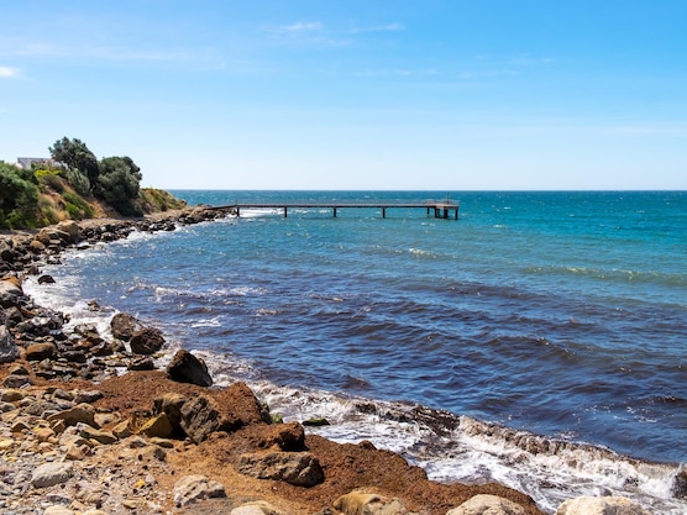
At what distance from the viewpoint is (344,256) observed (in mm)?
41420

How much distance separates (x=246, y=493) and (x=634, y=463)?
25.6 ft

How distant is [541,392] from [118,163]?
194ft

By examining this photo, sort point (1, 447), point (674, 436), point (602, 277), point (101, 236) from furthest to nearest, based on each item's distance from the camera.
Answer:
point (101, 236), point (602, 277), point (674, 436), point (1, 447)

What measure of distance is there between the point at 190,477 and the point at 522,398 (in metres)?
9.47

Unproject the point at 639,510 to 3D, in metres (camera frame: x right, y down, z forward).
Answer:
(3.29, 2.82, 6.64)

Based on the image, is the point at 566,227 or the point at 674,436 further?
the point at 566,227

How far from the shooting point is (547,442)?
12393 millimetres

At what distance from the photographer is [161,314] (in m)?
23.2

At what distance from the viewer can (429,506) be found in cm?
865

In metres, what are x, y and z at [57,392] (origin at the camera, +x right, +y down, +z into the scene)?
(-5.97, 2.81, 12.14)

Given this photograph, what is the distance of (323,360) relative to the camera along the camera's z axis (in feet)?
58.2

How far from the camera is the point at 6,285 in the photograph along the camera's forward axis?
21.3m

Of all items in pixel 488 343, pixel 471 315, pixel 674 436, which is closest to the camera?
pixel 674 436

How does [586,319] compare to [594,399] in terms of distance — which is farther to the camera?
[586,319]

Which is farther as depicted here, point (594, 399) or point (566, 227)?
point (566, 227)

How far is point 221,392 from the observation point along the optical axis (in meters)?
12.6

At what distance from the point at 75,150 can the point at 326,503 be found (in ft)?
210

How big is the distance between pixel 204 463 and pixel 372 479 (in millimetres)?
2767

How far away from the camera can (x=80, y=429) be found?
390 inches

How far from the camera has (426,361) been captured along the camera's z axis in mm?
17835

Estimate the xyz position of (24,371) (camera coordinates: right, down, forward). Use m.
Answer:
(-7.40, 2.64, 13.47)

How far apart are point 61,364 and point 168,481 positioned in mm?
8207
